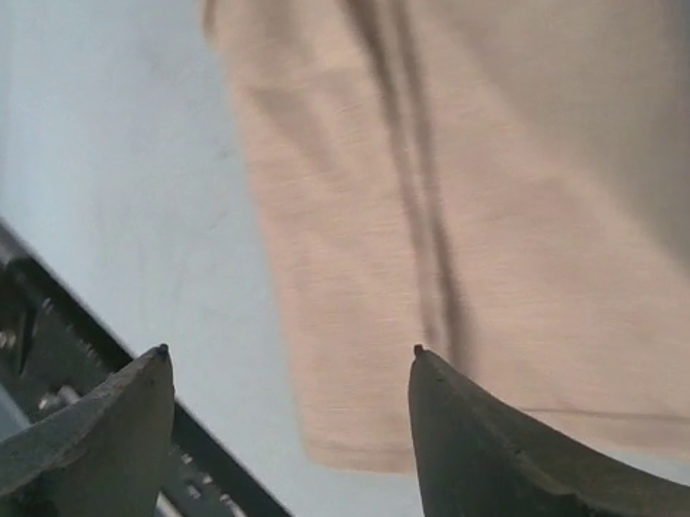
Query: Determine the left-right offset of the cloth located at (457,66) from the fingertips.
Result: 0.055m right
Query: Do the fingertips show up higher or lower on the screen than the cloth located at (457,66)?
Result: lower
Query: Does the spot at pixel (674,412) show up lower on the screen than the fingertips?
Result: yes
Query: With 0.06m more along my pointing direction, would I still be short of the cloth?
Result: yes
